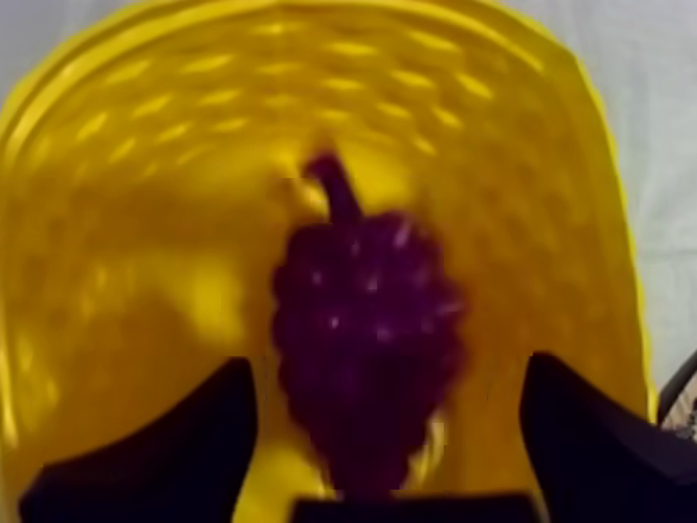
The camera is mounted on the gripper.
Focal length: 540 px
quick check: pixel (106, 278) or pixel (551, 36) closer to cam? Tell me briefly.
Pixel (551, 36), I think.
quick check: pixel (180, 323) or pixel (85, 266) closer to cam? Tell me briefly.
Pixel (85, 266), I think.
quick check: pixel (107, 315) or pixel (341, 142) closer to cam? Tell me briefly.
Pixel (107, 315), I think.
Estimate the camera's range to pixel (223, 212). Tell me briefly.
Pixel (223, 212) sits about 24.6 cm away.
From pixel (341, 142), how far is pixel (107, 315)? Tell me briefly.
approx 13.1 cm
What is the direct line distance between pixel (180, 323) and pixel (85, 266)? Tell me briefly.
Somewhere around 5.7 cm.
